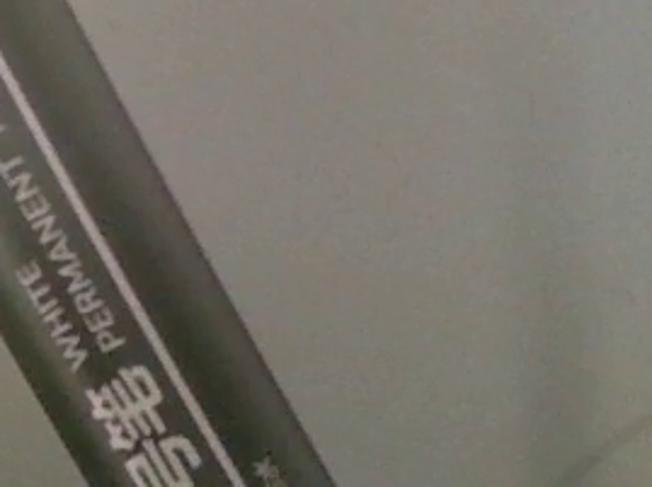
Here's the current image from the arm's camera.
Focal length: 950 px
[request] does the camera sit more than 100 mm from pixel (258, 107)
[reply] No.
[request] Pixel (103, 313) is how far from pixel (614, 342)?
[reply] About 31 mm.
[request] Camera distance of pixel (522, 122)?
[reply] About 54 mm.
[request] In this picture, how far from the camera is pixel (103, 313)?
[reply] About 54 mm.
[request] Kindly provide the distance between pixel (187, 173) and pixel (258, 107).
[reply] About 5 mm.
